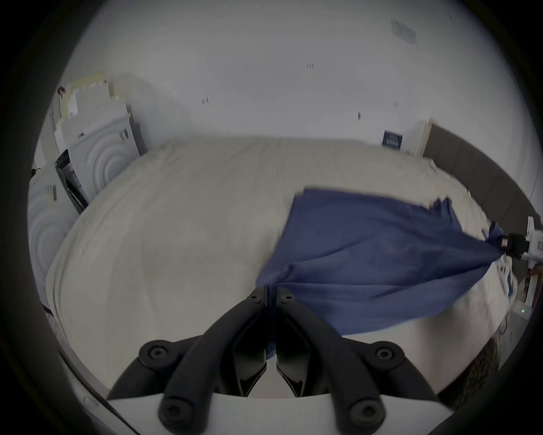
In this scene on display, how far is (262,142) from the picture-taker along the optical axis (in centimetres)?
76.2

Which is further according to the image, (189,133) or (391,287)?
(189,133)

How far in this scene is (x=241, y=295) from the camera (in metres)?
0.220

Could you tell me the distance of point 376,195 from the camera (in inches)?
15.61

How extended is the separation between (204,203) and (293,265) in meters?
0.269

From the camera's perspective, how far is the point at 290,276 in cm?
22.4

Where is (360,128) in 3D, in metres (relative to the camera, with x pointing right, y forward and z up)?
(0.578, 0.837, 0.585)

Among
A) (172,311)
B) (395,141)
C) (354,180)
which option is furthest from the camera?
(395,141)

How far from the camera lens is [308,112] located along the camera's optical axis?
0.815 metres

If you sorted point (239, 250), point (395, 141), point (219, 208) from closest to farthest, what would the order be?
point (239, 250) < point (219, 208) < point (395, 141)

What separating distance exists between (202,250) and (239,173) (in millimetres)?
293

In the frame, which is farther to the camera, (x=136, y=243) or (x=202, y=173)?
(x=202, y=173)

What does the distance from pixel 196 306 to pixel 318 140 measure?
2.959 feet

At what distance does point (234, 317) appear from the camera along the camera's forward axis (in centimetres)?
7.0

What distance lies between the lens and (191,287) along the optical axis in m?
0.225

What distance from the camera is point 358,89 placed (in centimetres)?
67.0

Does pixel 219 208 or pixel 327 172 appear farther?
pixel 327 172

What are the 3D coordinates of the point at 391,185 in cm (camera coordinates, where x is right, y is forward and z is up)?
(41.7, 45.3, 11.3)

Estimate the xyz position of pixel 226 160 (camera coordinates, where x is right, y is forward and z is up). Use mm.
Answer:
(-175, 582, 224)

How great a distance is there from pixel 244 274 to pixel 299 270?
0.285 feet

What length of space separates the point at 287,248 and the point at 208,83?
3.467 ft

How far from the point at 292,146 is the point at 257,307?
732mm

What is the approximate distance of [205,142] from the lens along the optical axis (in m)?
0.823
